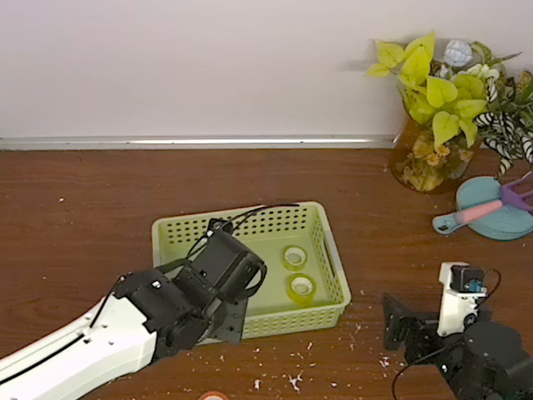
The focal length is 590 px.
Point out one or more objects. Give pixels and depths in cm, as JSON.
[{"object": "pink purple toy rake", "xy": [509, 198], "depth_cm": 113.3}, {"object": "amber vase with flowers", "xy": [427, 165], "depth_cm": 109.9}, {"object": "green leafy plant", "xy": [508, 115], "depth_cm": 91.0}]
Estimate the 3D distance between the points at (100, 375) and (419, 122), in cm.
75.1
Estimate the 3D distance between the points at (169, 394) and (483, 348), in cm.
46.6
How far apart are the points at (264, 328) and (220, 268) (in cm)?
34.2
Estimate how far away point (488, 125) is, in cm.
93.0
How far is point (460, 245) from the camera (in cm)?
107.3
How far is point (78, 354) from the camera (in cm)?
50.3
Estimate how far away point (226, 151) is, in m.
1.233
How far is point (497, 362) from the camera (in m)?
0.620
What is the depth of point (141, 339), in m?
0.535
